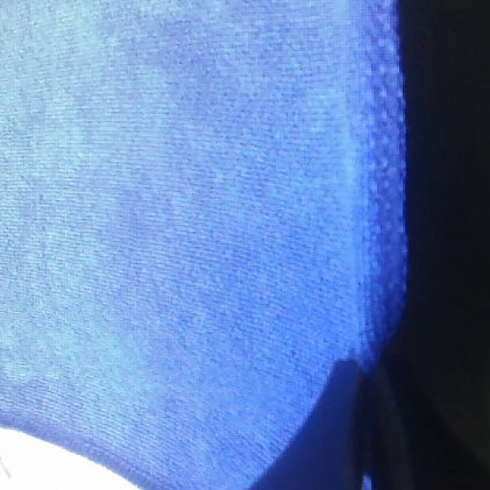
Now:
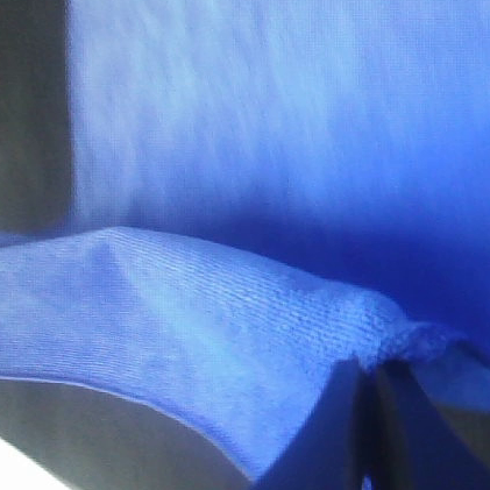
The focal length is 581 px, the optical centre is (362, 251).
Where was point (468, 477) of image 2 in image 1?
on the gripper
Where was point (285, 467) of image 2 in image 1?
on the gripper
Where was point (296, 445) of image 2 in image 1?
on the gripper
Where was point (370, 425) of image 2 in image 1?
on the gripper
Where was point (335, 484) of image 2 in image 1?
on the gripper
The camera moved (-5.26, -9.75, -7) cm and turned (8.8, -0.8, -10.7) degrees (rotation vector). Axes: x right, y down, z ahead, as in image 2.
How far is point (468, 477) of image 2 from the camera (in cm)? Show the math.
Same point in image 1: it moves with the camera, so can't triangulate
Estimated depth ≈ 7.5 cm
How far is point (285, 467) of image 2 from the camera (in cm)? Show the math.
Same point in image 1: it moves with the camera, so can't triangulate
Estimated depth ≈ 7.8 cm
